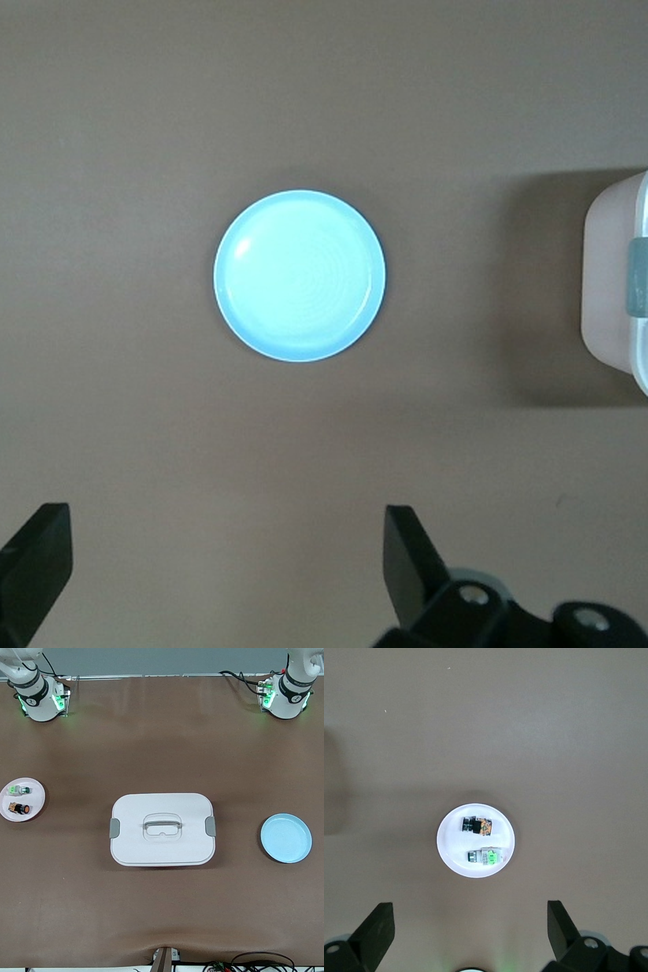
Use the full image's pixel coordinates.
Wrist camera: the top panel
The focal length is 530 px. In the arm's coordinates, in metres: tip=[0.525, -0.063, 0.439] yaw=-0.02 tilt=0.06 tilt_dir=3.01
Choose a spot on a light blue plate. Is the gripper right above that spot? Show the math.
Light blue plate: pixel (297, 275)
Going straight down, the gripper lands at: (275, 358)
Gap right in the picture ≈ 0.026 m
Gap up in the picture ≈ 0.091 m
Picture right, in the arm's axes = (cos(yaw), sin(yaw)) = (cos(-0.02), sin(-0.02)) = (1.000, -0.020)
Picture up, in the arm's axes = (-sin(yaw), cos(yaw)) = (0.020, 1.000)
Move = gap right * picture right + gap up * picture up = 0.026 * (1.000, -0.020) + 0.091 * (0.020, 1.000) = (0.028, 0.090) m
Target = tip + move = (0.525, -0.063) + (0.028, 0.090) = (0.553, 0.027) m
Distance to move = sqrt(0.028^2 + 0.090^2) = 0.094 m
Lined up (within 0.02 m)? 0.094 >= 0.02, so no
